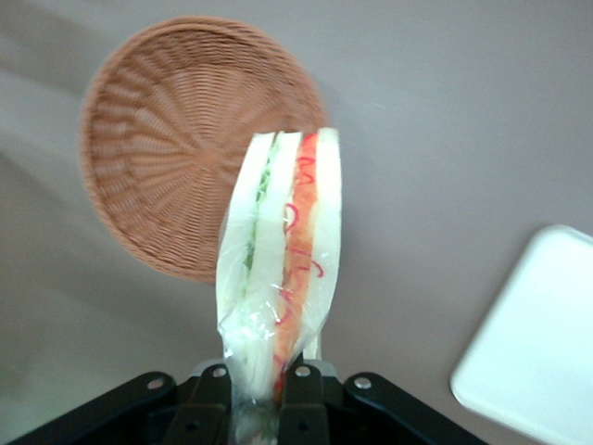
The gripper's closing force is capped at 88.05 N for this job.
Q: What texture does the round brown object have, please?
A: A woven, wicker-like texture
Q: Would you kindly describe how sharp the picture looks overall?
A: The picture looks soft and slightly blurry overall.
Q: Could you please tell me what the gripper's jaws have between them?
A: A sandwich in clear plastic wrapping is held between the gripper's jaws.
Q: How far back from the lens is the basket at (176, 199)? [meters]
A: Roughly 0.458 metres from the viewpoint.
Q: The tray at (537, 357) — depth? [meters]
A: It's about 0.468 metres away.
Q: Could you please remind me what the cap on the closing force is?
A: 88.05 N
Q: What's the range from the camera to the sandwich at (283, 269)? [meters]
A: It's roughly 0.148 metres from the lens.
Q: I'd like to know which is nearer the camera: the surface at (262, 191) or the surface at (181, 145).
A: Pretty sure it's the surface at (262, 191).
